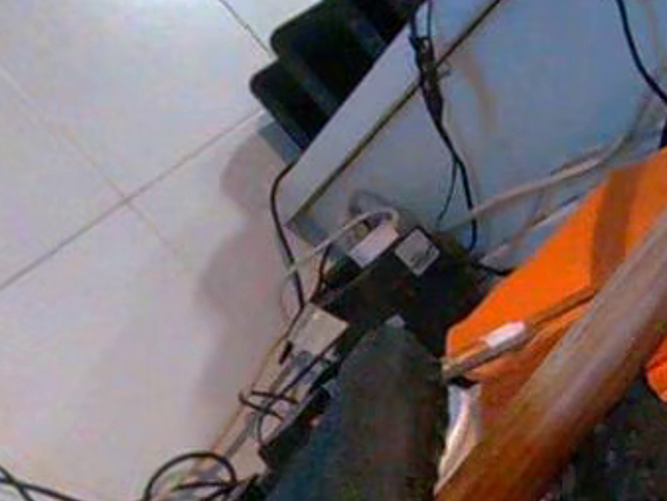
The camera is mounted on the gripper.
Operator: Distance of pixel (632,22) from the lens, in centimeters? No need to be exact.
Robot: 48
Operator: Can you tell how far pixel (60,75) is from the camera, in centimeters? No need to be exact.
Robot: 87
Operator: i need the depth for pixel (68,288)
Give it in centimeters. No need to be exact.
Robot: 80
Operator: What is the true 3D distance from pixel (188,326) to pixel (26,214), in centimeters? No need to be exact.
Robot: 19
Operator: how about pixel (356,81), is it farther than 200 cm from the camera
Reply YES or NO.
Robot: NO
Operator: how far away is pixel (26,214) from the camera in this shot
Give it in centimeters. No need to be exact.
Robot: 81
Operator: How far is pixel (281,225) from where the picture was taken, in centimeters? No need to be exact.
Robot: 89
